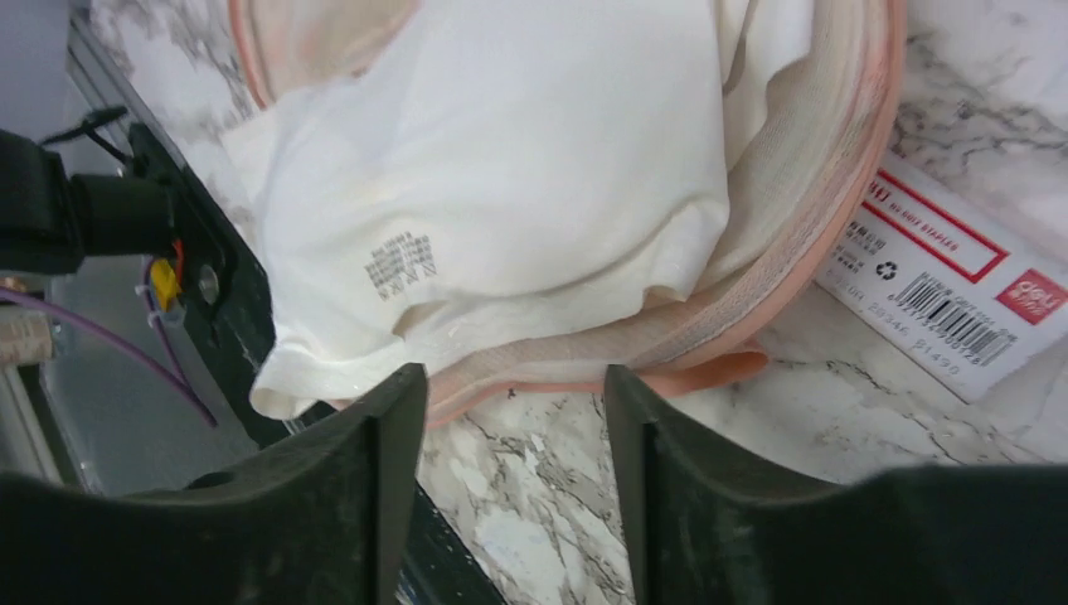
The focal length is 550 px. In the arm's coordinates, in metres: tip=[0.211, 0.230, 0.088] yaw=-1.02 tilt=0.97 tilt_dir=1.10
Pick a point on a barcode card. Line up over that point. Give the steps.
Barcode card: at (932, 271)
Where the gripper would land: (611, 345)
Gap right in the picture ≈ 0.092 m
Gap up in the picture ≈ 0.027 m
Picture right, in the arm's axes = (cos(yaw), sin(yaw)) = (cos(-1.02), sin(-1.02)) = (0.523, -0.852)
Picture up, in the arm's axes = (-sin(yaw), cos(yaw)) = (0.852, 0.523)
Move = gap right × picture right + gap up × picture up = 0.092 × (0.523, -0.852) + 0.027 × (0.852, 0.523) = (0.071, -0.064) m
Target = tip + move = (0.211, 0.230) + (0.071, -0.064) = (0.282, 0.166) m
Distance to move = √(0.071² + (-0.064)²) = 0.096 m
Lined up before moving (within 0.02 m)? 0.096 ≥ 0.02, so no
